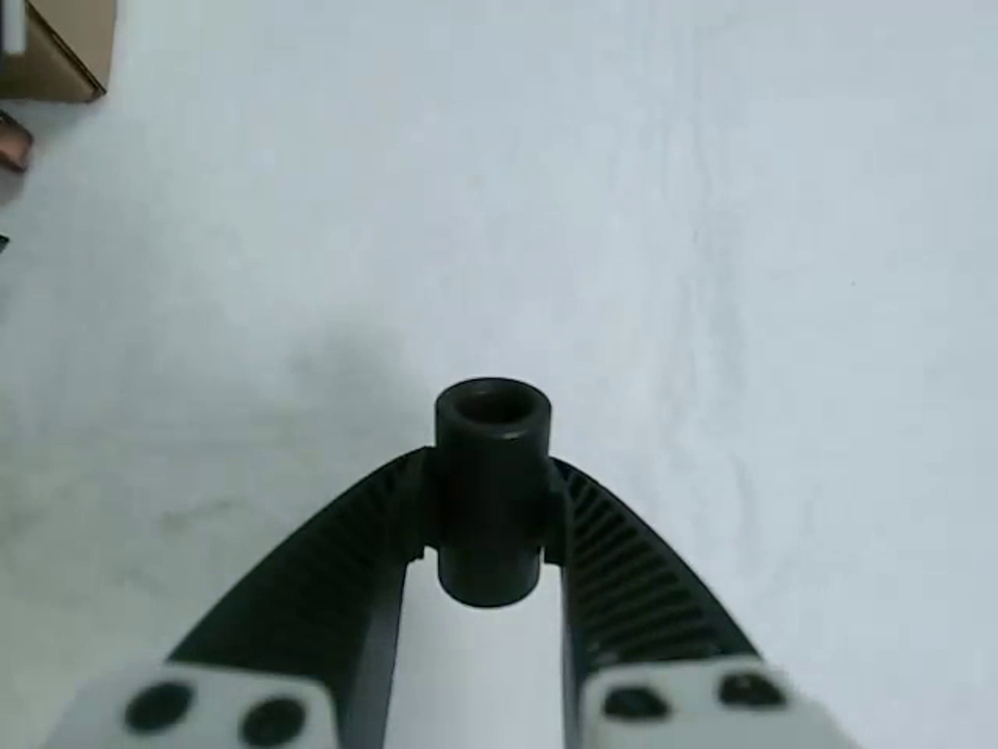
Operator: How much is the width of the sleeve at (495,429)?
Robot: 2.2 cm
Operator: Figure out the length of the sleeve at (495,429).
Robot: 4.3 cm
Operator: What distance separates the sleeve at (495,429) from the camera?
Robot: 11.4 cm
